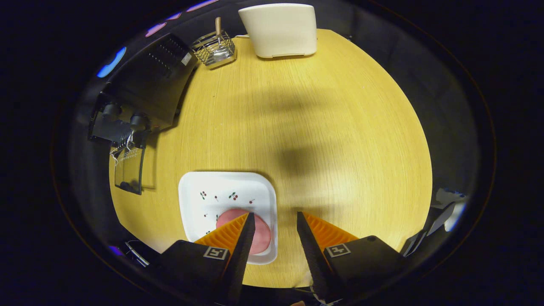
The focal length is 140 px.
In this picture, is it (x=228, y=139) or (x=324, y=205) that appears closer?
(x=324, y=205)

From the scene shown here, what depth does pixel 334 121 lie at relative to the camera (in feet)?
0.548

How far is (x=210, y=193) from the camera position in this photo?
18.4cm

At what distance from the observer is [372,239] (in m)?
0.062

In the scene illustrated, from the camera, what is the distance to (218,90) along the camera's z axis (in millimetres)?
208

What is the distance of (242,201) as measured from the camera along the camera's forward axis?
174 millimetres

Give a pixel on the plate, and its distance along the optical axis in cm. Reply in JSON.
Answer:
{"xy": [204, 186], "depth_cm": 18.7}

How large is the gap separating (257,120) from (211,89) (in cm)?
13.4

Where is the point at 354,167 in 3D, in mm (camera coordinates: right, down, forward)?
(99, 13, 156)

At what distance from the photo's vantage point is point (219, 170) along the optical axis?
0.187 m

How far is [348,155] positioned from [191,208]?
0.257 m

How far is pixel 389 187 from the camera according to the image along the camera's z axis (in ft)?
0.468

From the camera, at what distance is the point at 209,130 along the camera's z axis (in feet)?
0.646

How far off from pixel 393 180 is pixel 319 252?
16.0 centimetres

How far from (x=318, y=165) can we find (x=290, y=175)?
0.036 metres

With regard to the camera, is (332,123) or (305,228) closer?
(305,228)

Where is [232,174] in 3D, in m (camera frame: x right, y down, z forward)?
(-0.058, 0.025, 0.178)

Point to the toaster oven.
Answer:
[144,89]

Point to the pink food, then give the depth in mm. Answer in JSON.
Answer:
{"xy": [261, 238], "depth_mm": 159}

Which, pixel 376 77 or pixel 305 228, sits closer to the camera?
pixel 305 228
